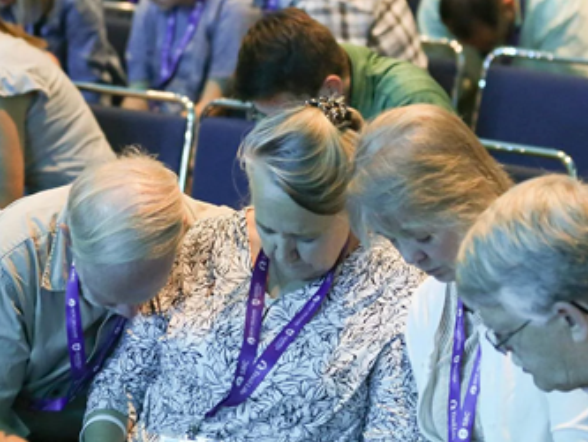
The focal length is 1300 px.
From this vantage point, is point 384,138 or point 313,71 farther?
point 313,71

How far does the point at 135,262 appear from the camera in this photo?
230 centimetres

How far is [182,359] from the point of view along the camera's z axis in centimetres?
245

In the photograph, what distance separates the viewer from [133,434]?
2.55 meters

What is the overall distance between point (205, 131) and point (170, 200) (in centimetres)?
133

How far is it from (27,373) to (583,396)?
114 centimetres

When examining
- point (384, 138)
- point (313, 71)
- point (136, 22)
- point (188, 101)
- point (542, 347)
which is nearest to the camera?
point (542, 347)

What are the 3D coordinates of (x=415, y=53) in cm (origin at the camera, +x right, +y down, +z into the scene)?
(41, -57, 439)

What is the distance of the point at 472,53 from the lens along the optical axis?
15.3 feet

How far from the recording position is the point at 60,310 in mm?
2527

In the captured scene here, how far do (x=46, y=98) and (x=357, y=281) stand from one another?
145 centimetres

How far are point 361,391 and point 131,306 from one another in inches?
17.8

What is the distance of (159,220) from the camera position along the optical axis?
7.60 feet

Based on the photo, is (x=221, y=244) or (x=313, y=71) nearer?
(x=221, y=244)

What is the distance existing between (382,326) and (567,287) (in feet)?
2.29

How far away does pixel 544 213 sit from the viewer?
1.77 m

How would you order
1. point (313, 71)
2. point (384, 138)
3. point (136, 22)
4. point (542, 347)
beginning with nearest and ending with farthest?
point (542, 347)
point (384, 138)
point (313, 71)
point (136, 22)

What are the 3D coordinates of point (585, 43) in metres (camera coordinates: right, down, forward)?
(1.05, -0.64, 4.64)

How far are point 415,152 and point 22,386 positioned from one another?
3.15 feet

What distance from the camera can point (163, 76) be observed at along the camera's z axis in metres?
4.83

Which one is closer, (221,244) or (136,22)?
(221,244)

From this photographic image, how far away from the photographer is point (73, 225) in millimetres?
2356

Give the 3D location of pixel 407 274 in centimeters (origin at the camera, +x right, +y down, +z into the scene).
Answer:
(21, 10, 246)
